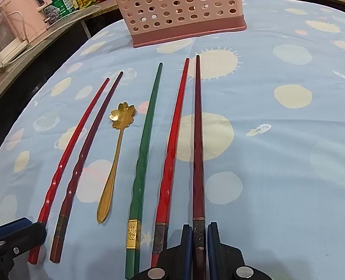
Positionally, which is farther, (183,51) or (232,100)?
(183,51)

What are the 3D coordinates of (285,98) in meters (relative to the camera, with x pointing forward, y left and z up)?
(0.171, -0.099, 0.041)

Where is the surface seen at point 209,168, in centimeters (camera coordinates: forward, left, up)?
(14.8, -2.6, -2.0)

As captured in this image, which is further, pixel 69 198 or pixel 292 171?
pixel 69 198

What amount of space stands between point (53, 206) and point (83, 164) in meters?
0.049

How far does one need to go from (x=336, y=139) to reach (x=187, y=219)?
0.419ft

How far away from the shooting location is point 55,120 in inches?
10.44

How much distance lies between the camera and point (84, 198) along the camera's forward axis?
0.164 meters

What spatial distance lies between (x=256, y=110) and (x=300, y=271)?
0.424ft

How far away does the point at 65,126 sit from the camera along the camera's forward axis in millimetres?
246

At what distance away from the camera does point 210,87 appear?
207 mm

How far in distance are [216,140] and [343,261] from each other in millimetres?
124

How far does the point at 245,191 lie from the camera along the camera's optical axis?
12.9 cm

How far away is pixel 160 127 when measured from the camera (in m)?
0.190

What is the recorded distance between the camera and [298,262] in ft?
0.293

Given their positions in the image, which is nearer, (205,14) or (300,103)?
(300,103)

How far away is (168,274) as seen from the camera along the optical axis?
0.215 ft

